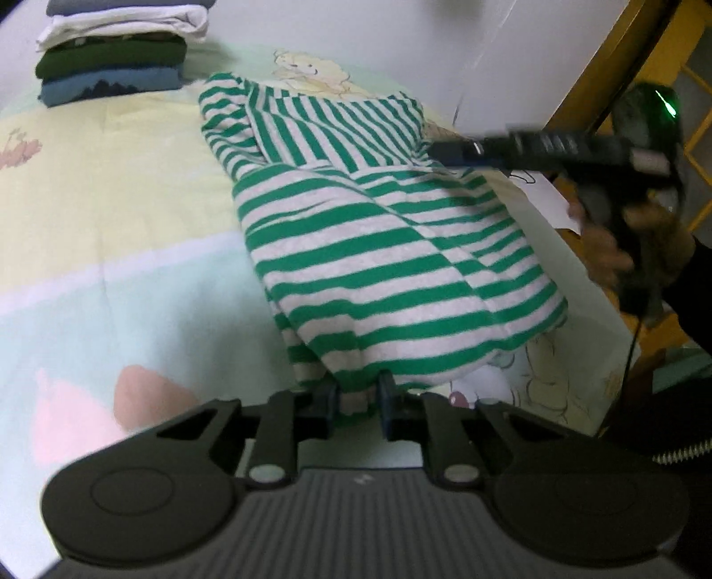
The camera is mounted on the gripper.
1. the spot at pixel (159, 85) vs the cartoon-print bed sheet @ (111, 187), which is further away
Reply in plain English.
The spot at pixel (159, 85) is further away.
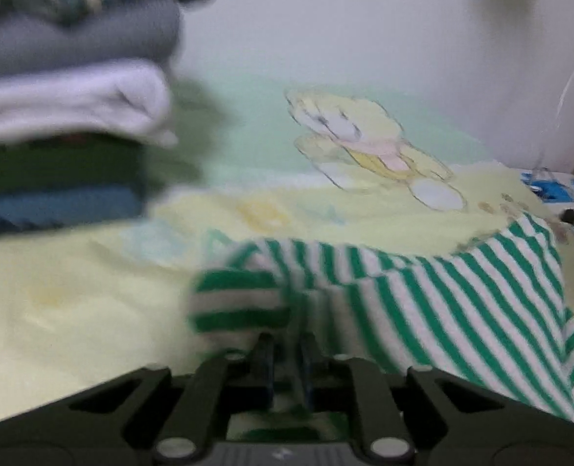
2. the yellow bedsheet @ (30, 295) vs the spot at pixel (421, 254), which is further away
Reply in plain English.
The spot at pixel (421, 254) is further away.
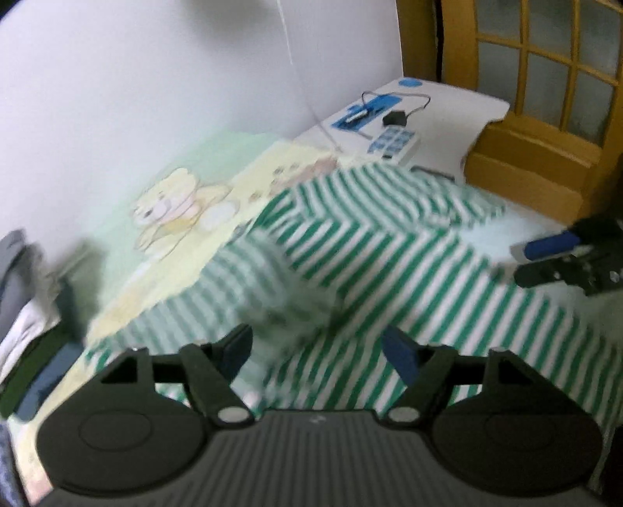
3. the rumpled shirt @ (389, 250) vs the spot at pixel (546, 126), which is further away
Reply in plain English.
The spot at pixel (546, 126) is further away.
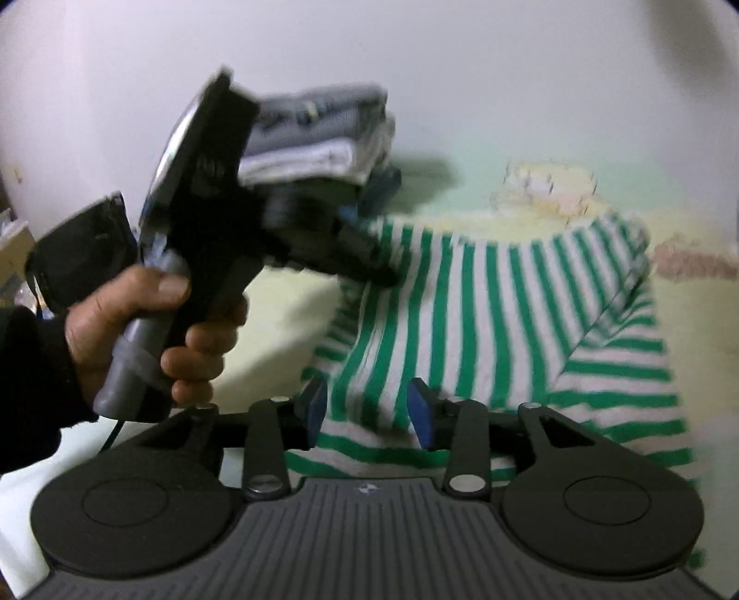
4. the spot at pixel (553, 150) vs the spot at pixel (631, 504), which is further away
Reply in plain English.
The spot at pixel (553, 150) is further away.
